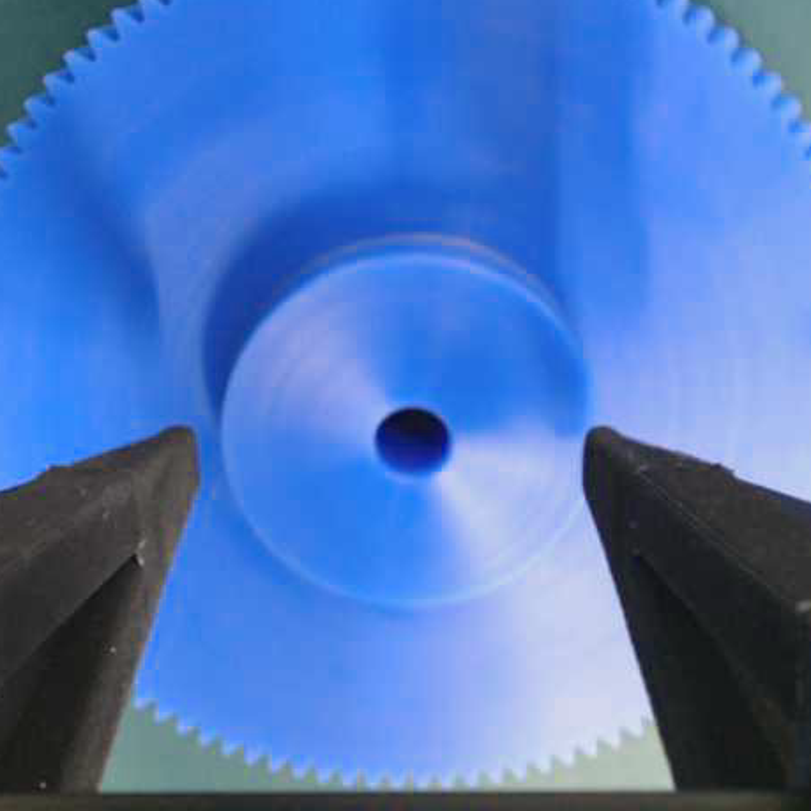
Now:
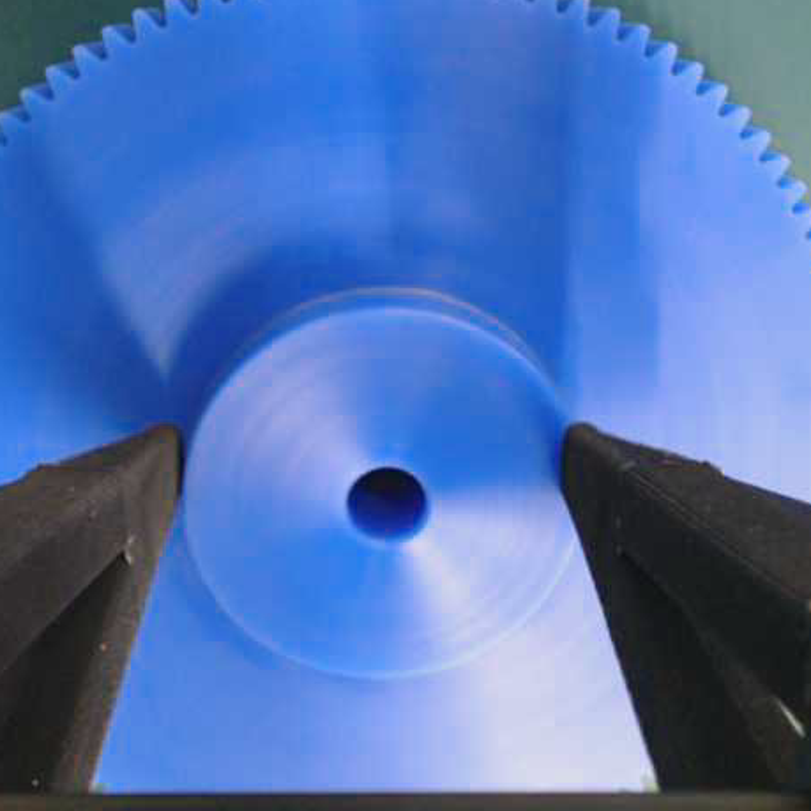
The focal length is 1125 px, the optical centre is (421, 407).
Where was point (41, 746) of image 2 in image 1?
on the gripper
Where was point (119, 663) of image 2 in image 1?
on the gripper
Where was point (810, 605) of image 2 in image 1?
on the gripper
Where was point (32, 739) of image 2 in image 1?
on the gripper
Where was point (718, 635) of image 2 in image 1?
on the gripper
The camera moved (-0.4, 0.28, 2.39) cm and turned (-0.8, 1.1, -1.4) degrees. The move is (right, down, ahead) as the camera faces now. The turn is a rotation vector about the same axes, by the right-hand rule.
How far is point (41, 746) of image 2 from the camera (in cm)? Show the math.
In image 1: it moves with the camera, so can't triangulate
Estimated depth ≈ 12.4 cm
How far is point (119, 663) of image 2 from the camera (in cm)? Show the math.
In image 1: it moves with the camera, so can't triangulate
Estimated depth ≈ 14.0 cm
